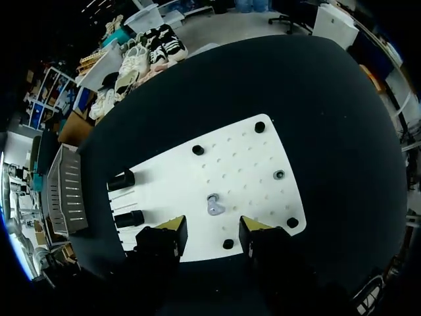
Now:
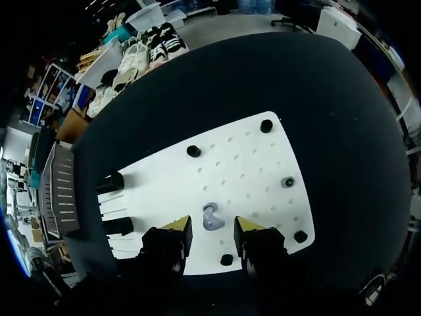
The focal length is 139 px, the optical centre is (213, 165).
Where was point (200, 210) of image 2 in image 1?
[205, 199]
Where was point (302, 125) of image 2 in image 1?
[292, 125]
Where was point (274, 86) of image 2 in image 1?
[268, 90]
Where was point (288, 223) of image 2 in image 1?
[280, 210]
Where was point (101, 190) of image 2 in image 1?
[114, 187]
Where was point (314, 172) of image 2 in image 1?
[304, 166]
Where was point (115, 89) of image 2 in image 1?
[117, 91]
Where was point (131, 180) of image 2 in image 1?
[142, 177]
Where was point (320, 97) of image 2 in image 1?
[310, 99]
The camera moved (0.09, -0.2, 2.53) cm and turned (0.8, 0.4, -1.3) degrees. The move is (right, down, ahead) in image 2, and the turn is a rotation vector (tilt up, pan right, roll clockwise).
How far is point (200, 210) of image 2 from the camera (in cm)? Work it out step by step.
In image 1: (205, 199)
Lens distortion: small
Corrected for the turn = (205, 199) rotated by (-0.8, -0.4, 1.3) degrees = (203, 201)
Shift in y = 201 − 210 = -9 px, too small to triangulate
Estimated depth ≈ 13.9 cm
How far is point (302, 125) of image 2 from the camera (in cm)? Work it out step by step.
In image 1: (292, 125)
Lens distortion: too large to triangulate
Estimated depth ≈ 13.6 cm
